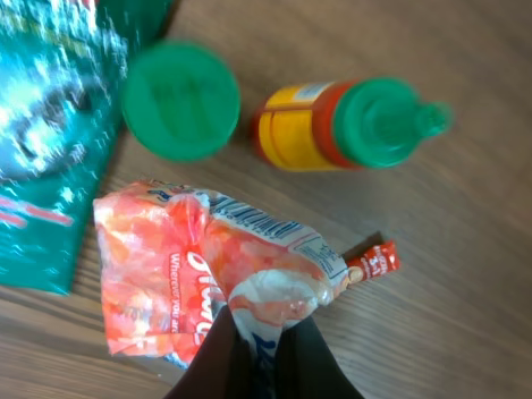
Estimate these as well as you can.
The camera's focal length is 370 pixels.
1. In this photo, with respect to the green packet @ (x=17, y=68), does the green cap @ (x=180, y=96) appear left or right?
right
2. Is the green cap @ (x=180, y=96) over 4 centimeters wide?
Yes
